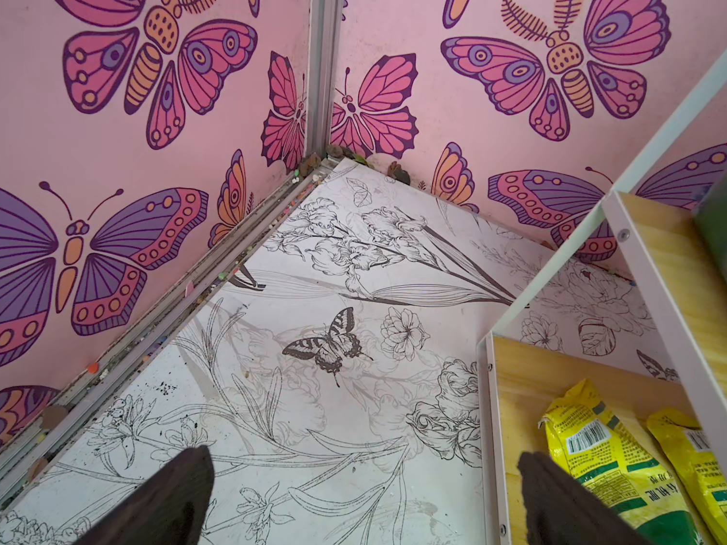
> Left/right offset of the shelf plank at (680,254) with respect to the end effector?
Approximately 17.4 cm to the right.
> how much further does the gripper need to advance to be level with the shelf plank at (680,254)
10.3 cm forward.
